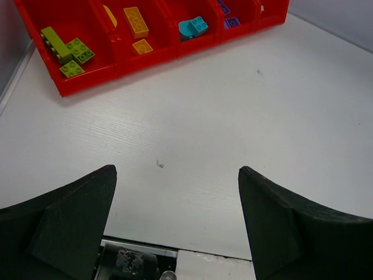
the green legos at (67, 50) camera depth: 40.6 cm
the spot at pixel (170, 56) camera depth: 47.0 cm
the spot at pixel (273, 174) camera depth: 50.7 cm
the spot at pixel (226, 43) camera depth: 57.2 cm
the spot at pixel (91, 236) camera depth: 11.0 cm
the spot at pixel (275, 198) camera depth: 8.9 cm
